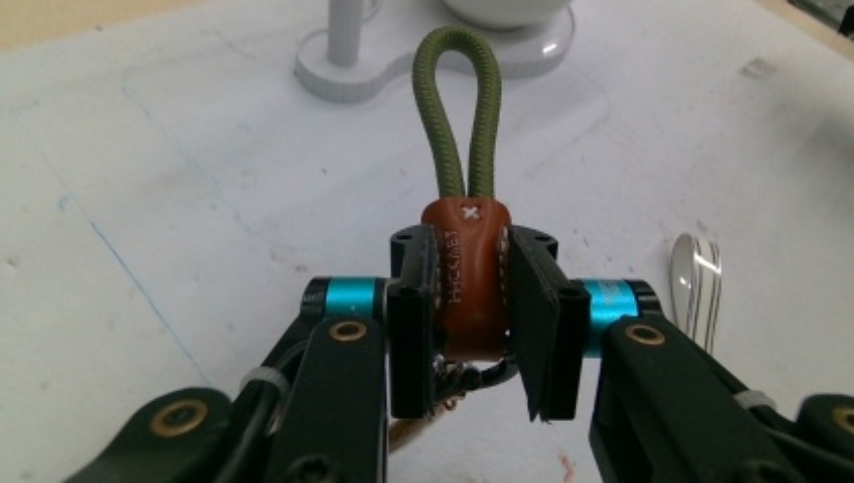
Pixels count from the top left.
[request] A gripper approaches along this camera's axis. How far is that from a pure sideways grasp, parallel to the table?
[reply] About 57 deg
